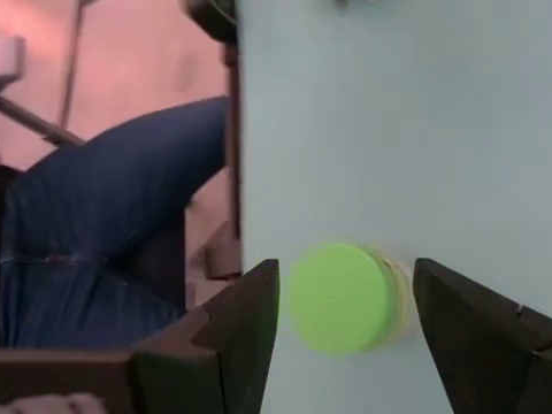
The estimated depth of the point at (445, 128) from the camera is 0.225 meters.
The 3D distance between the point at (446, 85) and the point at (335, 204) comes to 0.106 meters.
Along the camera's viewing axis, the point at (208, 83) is 1.586 meters out.
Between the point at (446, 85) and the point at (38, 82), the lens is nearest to the point at (446, 85).
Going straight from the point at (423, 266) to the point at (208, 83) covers 1.614 meters.
